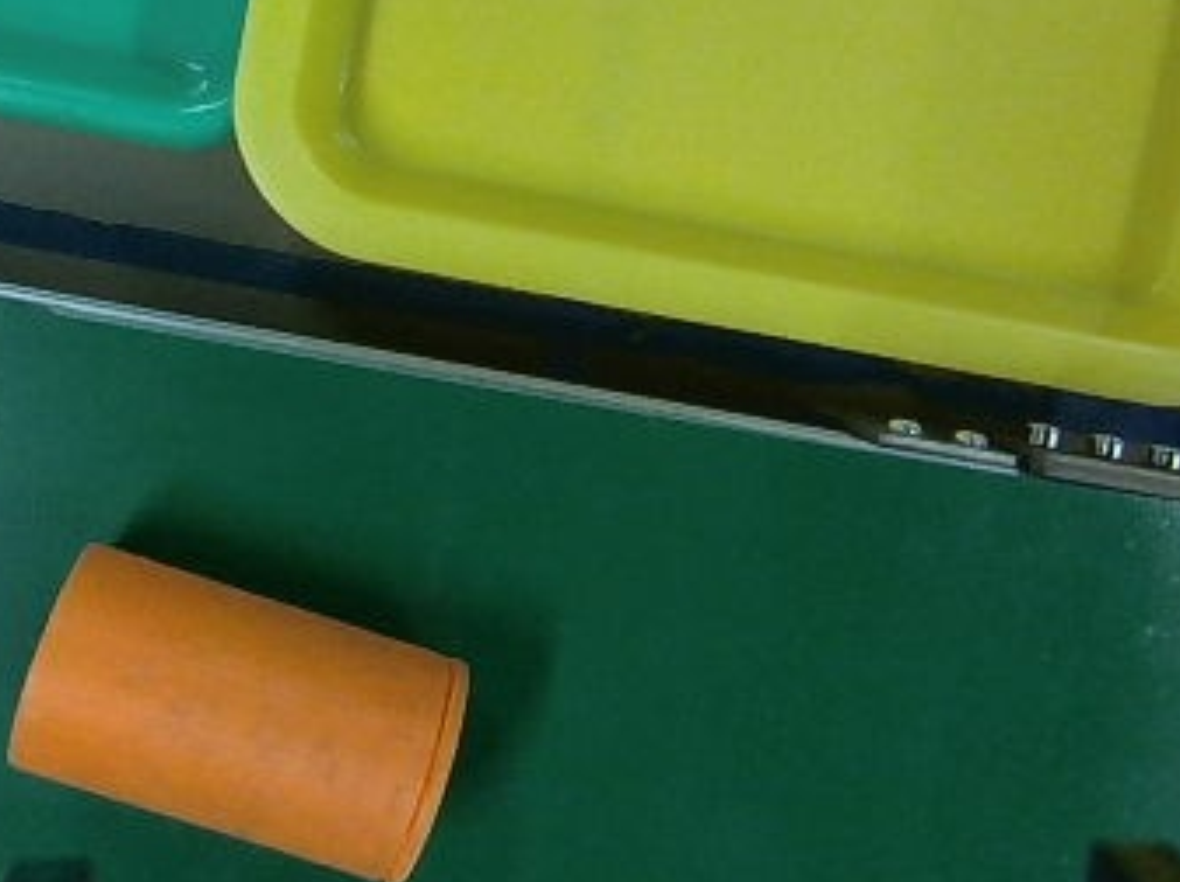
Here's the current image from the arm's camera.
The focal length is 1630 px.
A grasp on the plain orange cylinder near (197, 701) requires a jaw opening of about 45 millimeters.
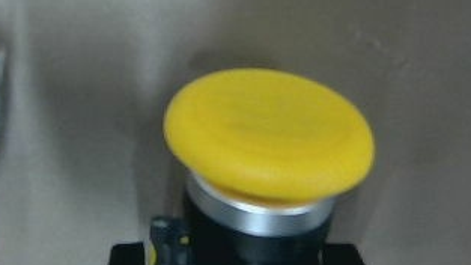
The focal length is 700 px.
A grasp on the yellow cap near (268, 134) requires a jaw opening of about 38 millimeters.
